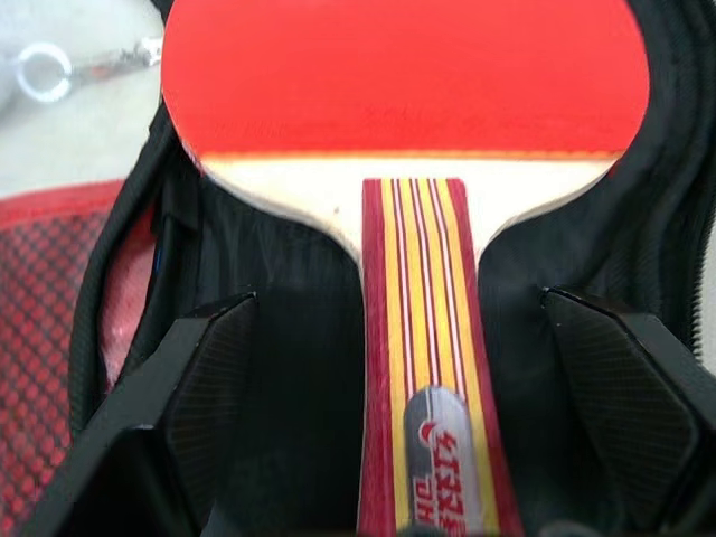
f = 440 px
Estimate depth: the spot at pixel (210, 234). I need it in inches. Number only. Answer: 4.8
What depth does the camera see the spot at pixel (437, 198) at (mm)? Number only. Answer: 105
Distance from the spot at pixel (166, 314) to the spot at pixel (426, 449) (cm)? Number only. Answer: 7.1
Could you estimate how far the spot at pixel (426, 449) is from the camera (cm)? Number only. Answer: 7.7
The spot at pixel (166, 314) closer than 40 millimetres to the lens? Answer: no
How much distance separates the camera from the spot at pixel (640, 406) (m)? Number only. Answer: 0.069
